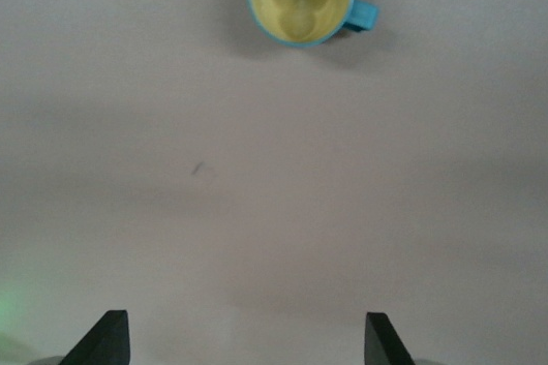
[request] If the gripper closed right now aiming at the handle, on which side of the handle, from the camera's view, would the gripper close, left or right? Answer in JSON.
[reply] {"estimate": "left"}
[request] Which direction, right or left, do you sweep the handle to get it farther from the gripper, as the camera sees it? Answer in JSON.
[reply] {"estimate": "right"}
